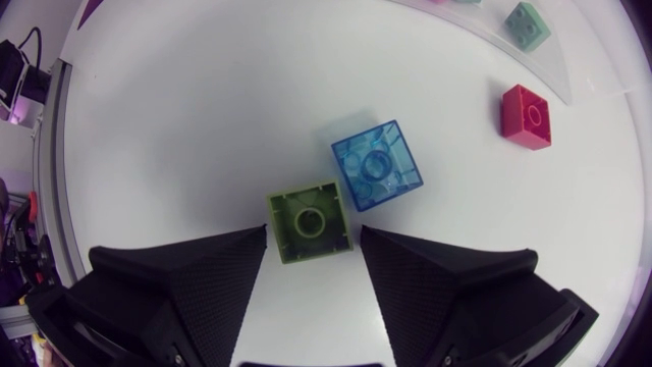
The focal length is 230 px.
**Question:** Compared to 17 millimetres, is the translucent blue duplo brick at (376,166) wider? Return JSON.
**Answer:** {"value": true}

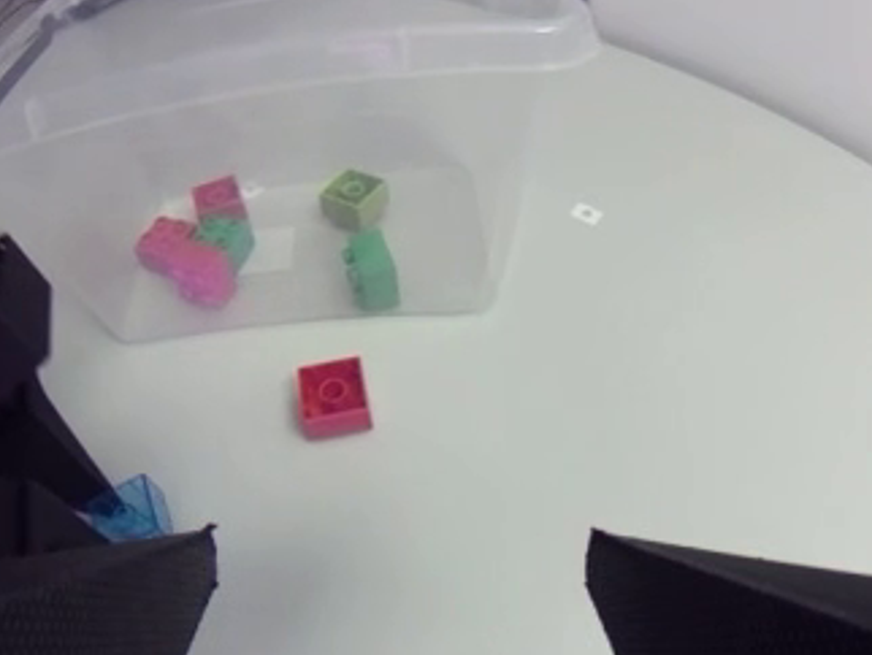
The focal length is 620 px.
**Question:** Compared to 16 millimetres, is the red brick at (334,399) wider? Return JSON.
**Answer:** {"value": true}

